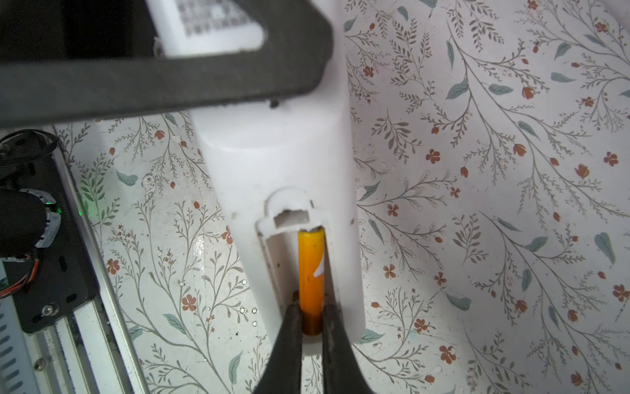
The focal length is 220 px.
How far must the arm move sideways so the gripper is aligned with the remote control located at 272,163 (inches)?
0.4 inches to the left.
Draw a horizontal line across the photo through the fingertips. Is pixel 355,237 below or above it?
Above.
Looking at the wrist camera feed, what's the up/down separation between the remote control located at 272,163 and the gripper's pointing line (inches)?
2.6 inches up.
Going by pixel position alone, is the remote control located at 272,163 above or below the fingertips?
Above.
